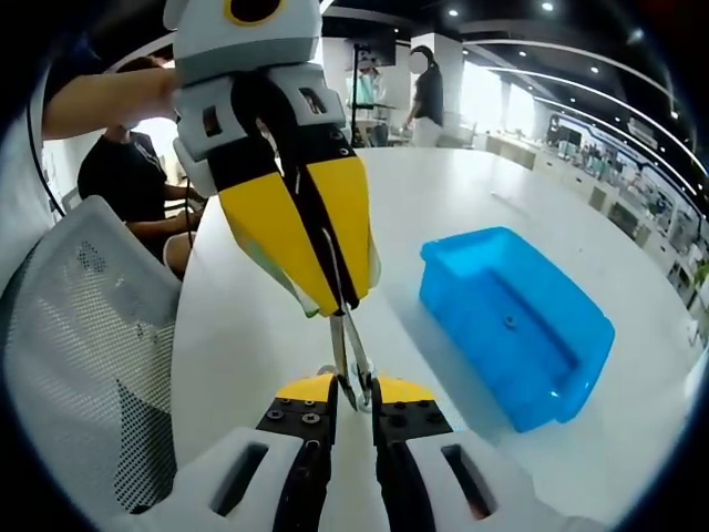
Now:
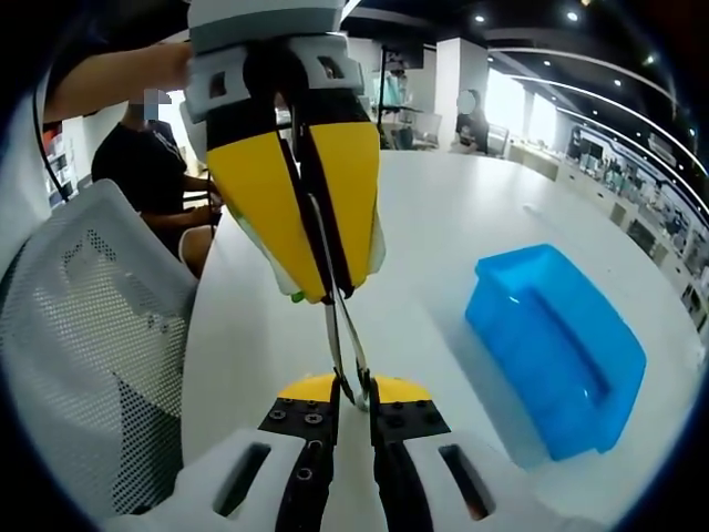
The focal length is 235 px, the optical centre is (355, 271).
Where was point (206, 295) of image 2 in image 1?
[189, 299]
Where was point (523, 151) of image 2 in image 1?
[500, 141]
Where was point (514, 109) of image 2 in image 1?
[491, 100]
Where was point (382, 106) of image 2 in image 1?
[356, 105]
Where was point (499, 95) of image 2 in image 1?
[475, 87]
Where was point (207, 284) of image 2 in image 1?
[189, 288]
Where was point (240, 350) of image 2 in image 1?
[221, 342]
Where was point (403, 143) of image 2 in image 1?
[379, 140]
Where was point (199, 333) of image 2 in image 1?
[186, 330]
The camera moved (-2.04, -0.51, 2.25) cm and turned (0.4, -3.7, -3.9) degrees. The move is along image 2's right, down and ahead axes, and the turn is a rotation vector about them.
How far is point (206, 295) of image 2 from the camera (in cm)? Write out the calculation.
Same point in image 1: (189, 299)
Lens distortion: too large to triangulate
Depth by eye ~ 19.5 cm
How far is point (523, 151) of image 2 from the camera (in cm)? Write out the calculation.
Same point in image 1: (500, 141)
Lens distortion: too large to triangulate
Depth by eye ~ 208.3 cm
